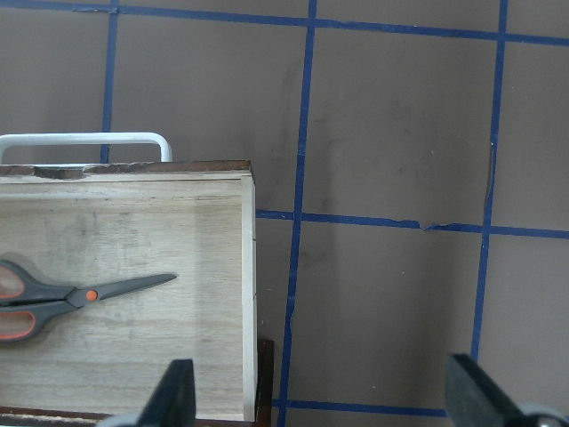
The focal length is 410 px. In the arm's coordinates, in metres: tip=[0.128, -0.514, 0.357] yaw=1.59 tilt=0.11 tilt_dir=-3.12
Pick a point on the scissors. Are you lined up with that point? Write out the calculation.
Scissors: pixel (30, 302)
Going straight down, the gripper lands at: (297, 264)
Offset right in the image ≈ -0.251 m
Offset up in the image ≈ -0.017 m
Image right, in the arm's axes = (cos(yaw), sin(yaw)) = (cos(1.59), sin(1.59)) = (-0.019, 1.000)
Image up, in the arm's axes = (-sin(yaw), cos(yaw)) = (-1.000, -0.019)
Move = offset right × image right + offset up × image up = -0.251 × (-0.019, 1.000) + (-0.017) × (-1.000, -0.019) = (0.022, -0.251) m
New position = tip + move = (0.128, -0.514) + (0.022, -0.251) = (0.150, -0.765) m
Distance to move = √(0.022² + (-0.251)²) = 0.252 m
Lined up (within 0.02 m)? 0.252 ≥ 0.02, so no
